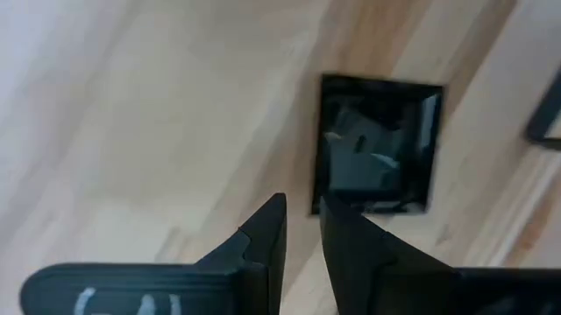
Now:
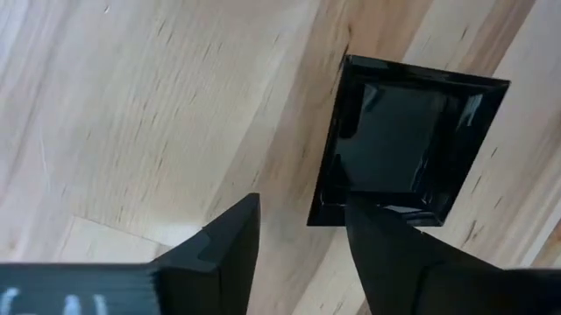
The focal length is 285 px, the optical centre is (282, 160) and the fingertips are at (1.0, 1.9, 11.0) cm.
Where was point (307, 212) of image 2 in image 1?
[310, 203]
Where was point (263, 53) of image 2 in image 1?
[270, 73]
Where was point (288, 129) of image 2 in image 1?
[289, 134]
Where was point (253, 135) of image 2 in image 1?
[259, 138]
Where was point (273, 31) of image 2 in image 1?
[278, 56]
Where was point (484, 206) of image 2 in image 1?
[455, 211]
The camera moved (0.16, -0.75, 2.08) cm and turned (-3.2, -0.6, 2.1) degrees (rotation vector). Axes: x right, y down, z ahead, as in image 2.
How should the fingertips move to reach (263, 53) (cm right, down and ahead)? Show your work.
In image 1: (270, 73)
Lens distortion: small
With the camera's turn undone = (270, 73) rotated by (3.2, 0.6, -2.1) degrees = (269, 56)
Parallax in x = 269 - 263 = 6 px, too small to triangulate
Depth ≈ 10.3 cm
Right of the camera = (x - centre x) × depth / focal length = (263 - 282) × 10.3 / 285 = -0.7 cm
Down from the camera = (y - centre y) × depth / focal length = (53 - 160) × 10.3 / 285 = -3.9 cm
From the fingertips = (right, down, depth) - fingertips = (-0.7, -3.9, 10.3) - (1.0, 1.9, 11.0) = (-1.7, -5.8, -0.7) cm
Is that point where the fingertips would close? no
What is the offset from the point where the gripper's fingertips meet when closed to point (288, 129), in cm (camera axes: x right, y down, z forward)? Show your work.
In image 1: (289, 134)
Lens distortion: small
With the camera's turn undone = (289, 134) rotated by (3.2, 0.6, -2.1) degrees = (291, 118)
Parallax in y = 118 - 129 = -11 px
Pixels from centre = 118 - 160 = -42 px
Depth = (focal length × move down - pixels from centre × move ahead) / parallax = (285 × (-0.75) - (-42) × 2.08) / (-11) = (-213.75 - (-87.36)) / (-11) = -126.39 / (-11) = 11.5 cm
Right of the camera = (x - centre x) × depth / focal length = (288 - 282) × 11.5 / 285 = 0.2 cm
Down from the camera = (y - centre y) × depth / focal length = (129 - 160) × 11.5 / 285 = -1.3 cm
From the fingertips = (right, down, depth) - fingertips = (0.2, -1.3, 11.5) - (1.0, 1.9, 11.0) = (-0.8, -3.2, 0.5) cm
Is that point where the fingertips would close? no
